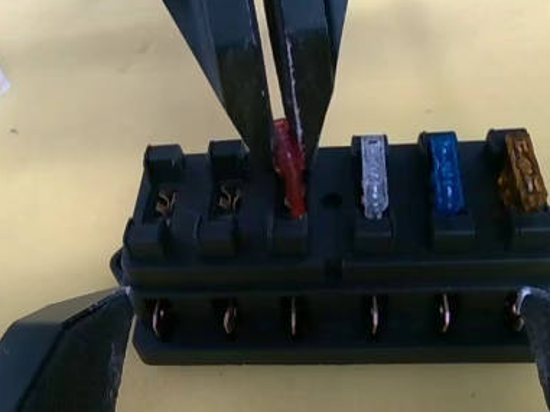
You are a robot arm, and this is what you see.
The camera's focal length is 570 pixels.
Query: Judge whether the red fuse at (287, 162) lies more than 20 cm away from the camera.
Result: No.
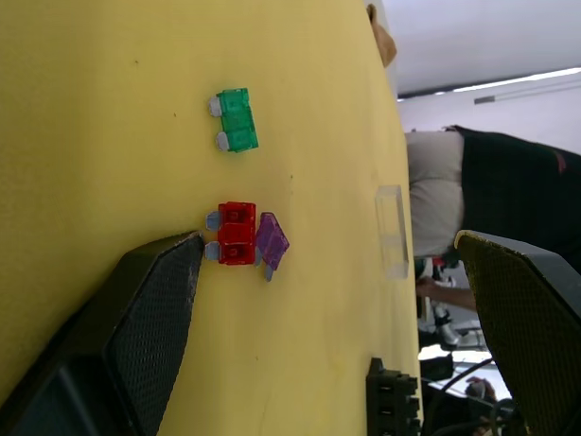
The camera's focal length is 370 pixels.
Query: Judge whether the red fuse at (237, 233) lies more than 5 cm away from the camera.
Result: Yes.
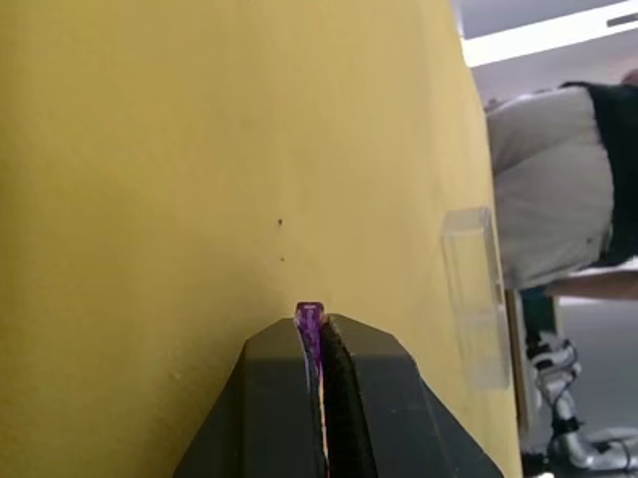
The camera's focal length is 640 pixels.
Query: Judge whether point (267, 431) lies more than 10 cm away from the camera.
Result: No.
